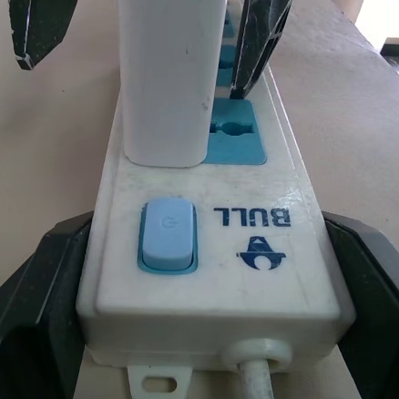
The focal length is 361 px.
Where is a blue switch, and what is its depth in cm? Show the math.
Position in the image: (168, 235)
Endpoints: (138, 235), (197, 235)
Size in the image = 197 − 138 = 59 px
Real size ≈ 1.3 cm
Distance = focal length × real size / size in the image = 361 × 1.3 / 59 = 8.0 cm
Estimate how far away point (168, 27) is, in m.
0.07
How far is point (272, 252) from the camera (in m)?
0.08
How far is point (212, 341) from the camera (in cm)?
7.7
